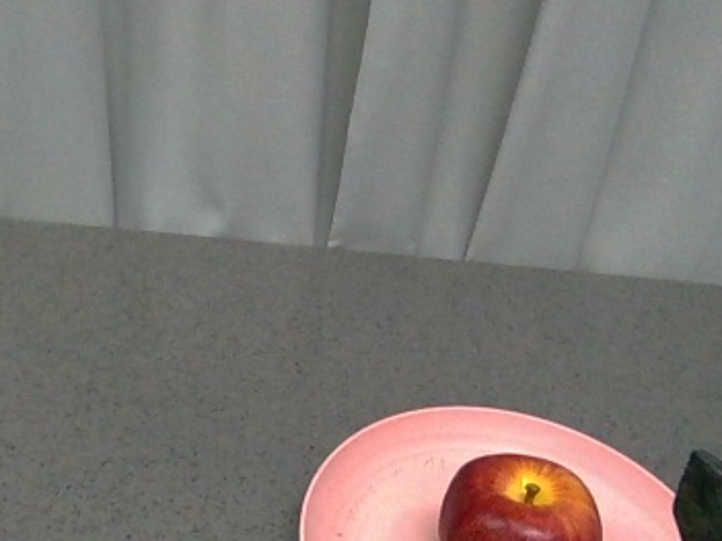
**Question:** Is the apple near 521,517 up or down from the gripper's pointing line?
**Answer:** Down

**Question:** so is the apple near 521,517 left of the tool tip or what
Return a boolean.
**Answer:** False

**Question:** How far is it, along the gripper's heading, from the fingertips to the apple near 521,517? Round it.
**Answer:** 8 in

